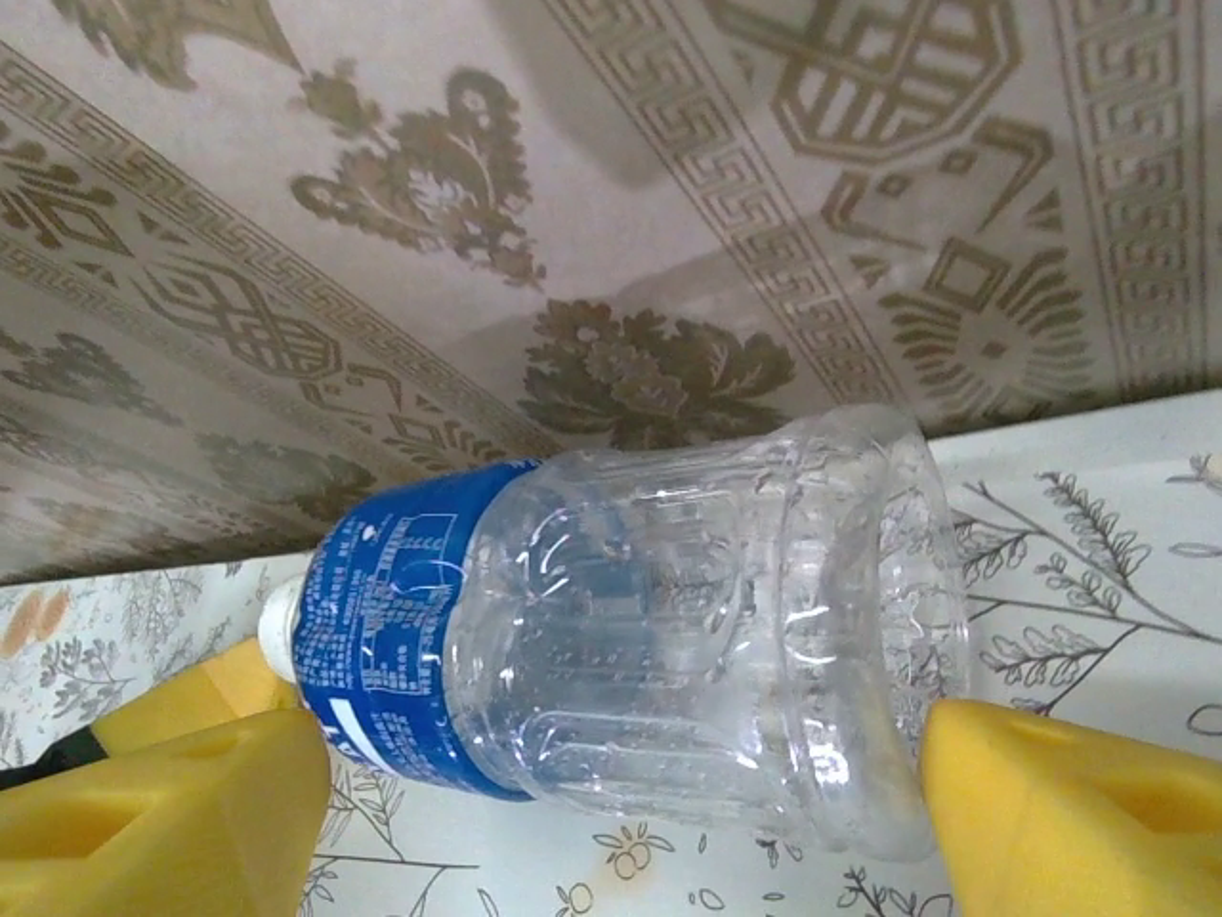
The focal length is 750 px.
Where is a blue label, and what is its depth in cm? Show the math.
Pixel: (384, 581)
Opposite edges: (408, 775), (417, 483)
Apparent span = √((417 - 408)² + (775 - 483)²) = 292 px
Actual span ≈ 5.6 cm
Depth = focal length × actual span / apparent span = 750 × 5.6 / 292 = 14.4 cm
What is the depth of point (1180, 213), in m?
0.112
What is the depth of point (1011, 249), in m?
0.122
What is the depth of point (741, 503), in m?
0.104
